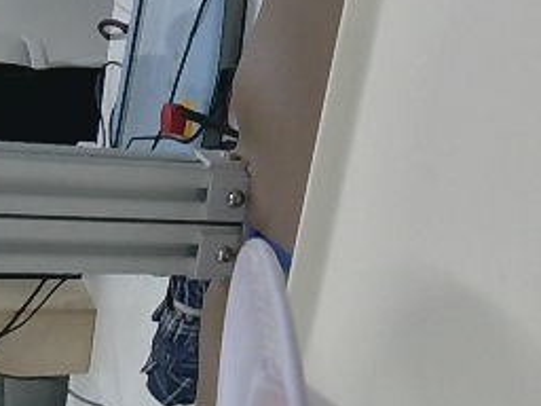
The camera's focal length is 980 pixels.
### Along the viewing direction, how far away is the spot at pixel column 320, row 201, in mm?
443

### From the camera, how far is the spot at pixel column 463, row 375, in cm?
35.0

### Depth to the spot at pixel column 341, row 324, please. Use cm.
43.2

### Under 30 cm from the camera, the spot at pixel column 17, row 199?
No.

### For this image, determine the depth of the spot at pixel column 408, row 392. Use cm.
38.1

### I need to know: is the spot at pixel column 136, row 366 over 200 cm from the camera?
No.

